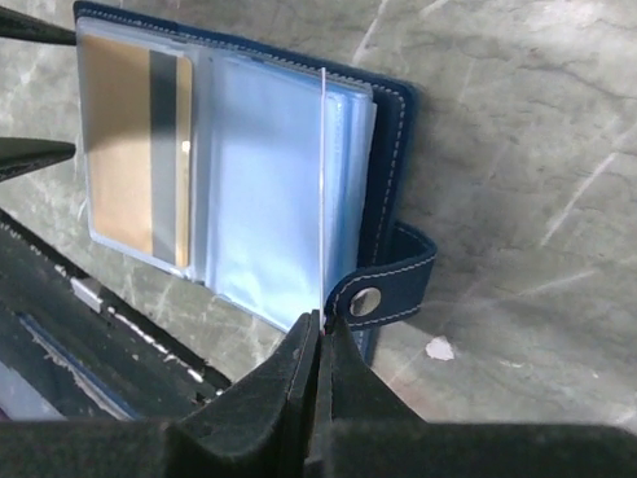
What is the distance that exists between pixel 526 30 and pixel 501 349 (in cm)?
8.9

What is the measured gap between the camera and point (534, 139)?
14.4cm

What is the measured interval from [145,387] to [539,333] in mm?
225

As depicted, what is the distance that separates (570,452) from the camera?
31 millimetres

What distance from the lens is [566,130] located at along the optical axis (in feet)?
0.454

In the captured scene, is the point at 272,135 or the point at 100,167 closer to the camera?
the point at 272,135

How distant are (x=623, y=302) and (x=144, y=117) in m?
0.176

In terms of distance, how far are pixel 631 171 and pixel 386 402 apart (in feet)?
0.294

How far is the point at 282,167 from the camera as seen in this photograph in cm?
18.7

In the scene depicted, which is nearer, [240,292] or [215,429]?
[215,429]

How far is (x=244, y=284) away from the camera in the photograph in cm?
21.7

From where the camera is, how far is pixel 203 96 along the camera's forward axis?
202mm

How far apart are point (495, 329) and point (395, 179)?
54 millimetres

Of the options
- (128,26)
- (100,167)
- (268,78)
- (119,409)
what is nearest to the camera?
(268,78)

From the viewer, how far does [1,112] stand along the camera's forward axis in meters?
0.328

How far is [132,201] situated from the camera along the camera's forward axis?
238mm

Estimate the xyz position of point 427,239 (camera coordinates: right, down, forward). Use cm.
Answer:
(3.4, 0.0, 17.1)

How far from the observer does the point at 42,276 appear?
0.354m

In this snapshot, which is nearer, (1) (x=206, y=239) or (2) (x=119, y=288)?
(1) (x=206, y=239)

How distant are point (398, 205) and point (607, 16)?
0.074 metres

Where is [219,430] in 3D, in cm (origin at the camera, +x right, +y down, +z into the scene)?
(-1.3, 2.5, 7.3)

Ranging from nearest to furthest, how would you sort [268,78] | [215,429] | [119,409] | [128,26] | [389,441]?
[389,441]
[215,429]
[268,78]
[128,26]
[119,409]

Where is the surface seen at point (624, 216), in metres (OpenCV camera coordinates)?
(0.076, -0.005, 0.135)
